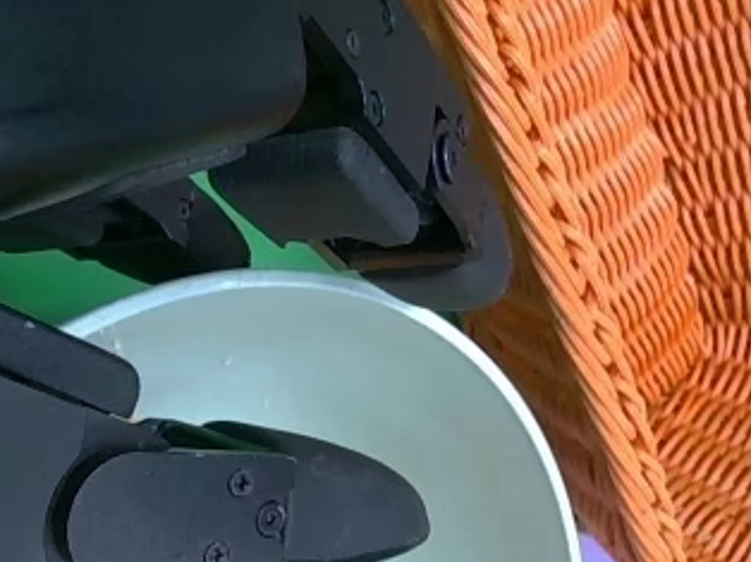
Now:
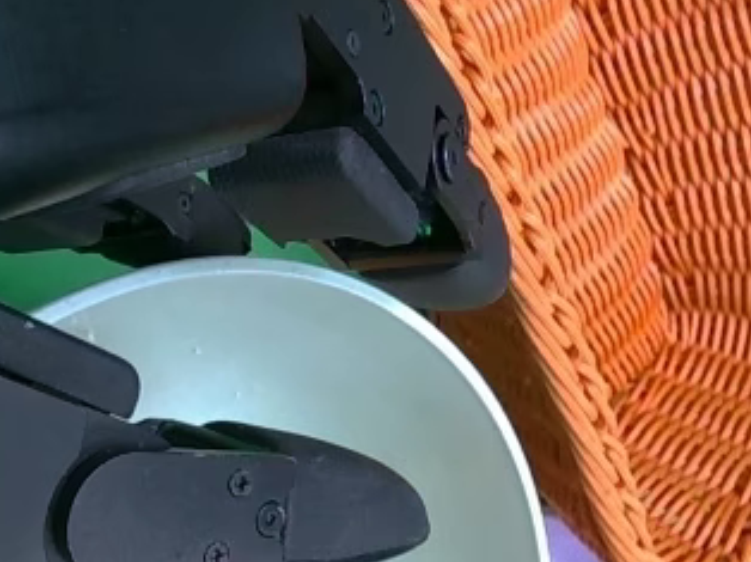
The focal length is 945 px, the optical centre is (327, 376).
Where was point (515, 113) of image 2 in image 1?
[555, 121]
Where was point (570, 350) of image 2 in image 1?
[610, 367]
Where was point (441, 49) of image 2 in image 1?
[486, 58]
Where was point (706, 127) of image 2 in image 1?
[749, 138]
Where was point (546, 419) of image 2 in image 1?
[582, 436]
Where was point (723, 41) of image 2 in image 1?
out of view
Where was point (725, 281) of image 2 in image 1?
out of view
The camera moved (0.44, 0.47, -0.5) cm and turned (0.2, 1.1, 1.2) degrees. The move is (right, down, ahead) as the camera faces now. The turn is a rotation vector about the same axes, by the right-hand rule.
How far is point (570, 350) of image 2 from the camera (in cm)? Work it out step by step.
Match in image 1: (610, 367)
Lens distortion: small
With the camera's turn undone = (610, 367) rotated by (-0.2, -1.1, -1.2) degrees = (590, 365)
Shift in x = 590 − 570 = 20 px
Pixels from centre = 590 − 327 = 263 px
Depth = (focal length × move right − pixels from centre × move ahead) ÷ shift = (945 × 0.44 − 263 × (-0.5)) ÷ 20 = (415.8 − (-131.5)) ÷ 20 = 547.3 ÷ 20 = 27.4 cm
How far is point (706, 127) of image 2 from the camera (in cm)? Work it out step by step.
Match in image 1: (749, 138)
Lens distortion: small
With the camera's turn undone = (749, 138) rotated by (-0.2, -1.1, -1.2) degrees = (722, 135)
Shift in x = 722 − 706 = 16 px
Pixels from centre = 722 − 327 = 395 px
Depth = (focal length × move right − pixels from centre × move ahead) ÷ shift = (945 × 0.44 − 395 × (-0.5)) ÷ 16 = (415.8 − (-197.5)) ÷ 16 = 613.3 ÷ 16 = 38.3 cm
